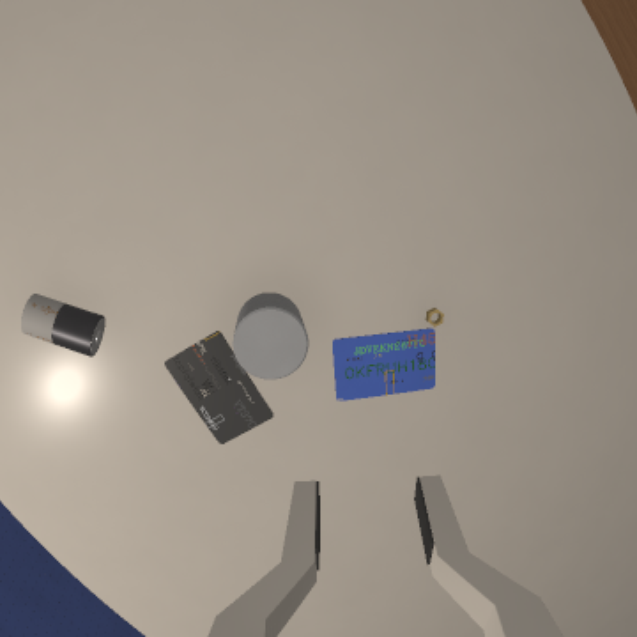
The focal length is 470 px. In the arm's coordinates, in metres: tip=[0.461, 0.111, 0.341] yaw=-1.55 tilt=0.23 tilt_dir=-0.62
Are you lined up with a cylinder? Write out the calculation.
Cylinder: at (269, 337)
Where the gripper would land: (300, 309)
Error right in the image ≈ -0.024 m
Error up in the image ≈ -0.005 m
Image right, in the arm's axes = (cos(yaw), sin(yaw)) = (cos(-1.55), sin(-1.55)) = (0.021, -1.000)
Image up, in the arm's axes = (-sin(yaw), cos(yaw)) = (1.000, 0.021)
Move = error right × image right + error up × image up = -0.024 × (0.021, -1.000) + (-0.005) × (1.000, 0.021) = (-0.006, 0.024) m
Target = tip + move = (0.461, 0.111) + (-0.006, 0.024) = (0.455, 0.135) m
Length of the move = √((-0.006)² + 0.024²) = 0.025 m
Lined up (within 0.02 m)? 0.025 ≥ 0.02, so no
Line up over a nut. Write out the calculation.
Nut: at (430, 314)
Where the gripper would land: (300, 309)
Error right in the image ≈ 0.104 m
Error up in the image ≈ -0.008 m
Image right, in the arm's axes = (cos(yaw), sin(yaw)) = (cos(-1.55), sin(-1.55)) = (0.021, -1.000)
Image up, in the arm's axes = (-sin(yaw), cos(yaw)) = (1.000, 0.021)
Move = error right × image right + error up × image up = 0.104 × (0.021, -1.000) + (-0.008) × (1.000, 0.021) = (-0.006, -0.104) m
Target = tip + move = (0.461, 0.111) + (-0.006, -0.104) = (0.455, 0.007) m
Length of the move = √((-0.006)² + (-0.104)²) = 0.104 m
Lined up before moving (within 0.02 m)? 0.104 ≥ 0.02, so no
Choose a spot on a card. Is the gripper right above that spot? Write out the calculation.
Card: at (384, 363)
Where the gripper would land: (300, 309)
Error right in the image ≈ 0.067 m
Error up in the image ≈ -0.049 m
Image right, in the arm's axes = (cos(yaw), sin(yaw)) = (cos(-1.55), sin(-1.55)) = (0.021, -1.000)
Image up, in the arm's axes = (-sin(yaw), cos(yaw)) = (1.000, 0.021)
Move = error right × image right + error up × image up = 0.067 × (0.021, -1.000) + (-0.049) × (1.000, 0.021) = (-0.048, -0.068) m
Target = tip + move = (0.461, 0.111) + (-0.048, -0.068) = (0.413, 0.043) m
Length of the move = √((-0.048)² + (-0.068)²) = 0.083 m
Lined up (within 0.02 m)? 0.083 ≥ 0.02, so no
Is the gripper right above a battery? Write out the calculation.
Battery: at (62, 324)
Where the gripper would land: (300, 309)
Error right in the image ≈ -0.179 m
Error up in the image ≈ 0.007 m (measured in the arm's xy plane; from this camera angle, the point appears below the landing spot)
Image right, in the arm's axes = (cos(yaw), sin(yaw)) = (cos(-1.55), sin(-1.55)) = (0.021, -1.000)
Image up, in the arm's axes = (-sin(yaw), cos(yaw)) = (1.000, 0.021)
Move = error right × image right + error up × image up = -0.179 × (0.021, -1.000) + 0.007 × (1.000, 0.021) = (0.003, 0.179) m
Target = tip + move = (0.461, 0.111) + (0.003, 0.179) = (0.464, 0.290) m
Length of the move = √(0.003² + 0.179²) = 0.179 m
Lined up (within 0.02 m)? 0.179 ≥ 0.02, so no
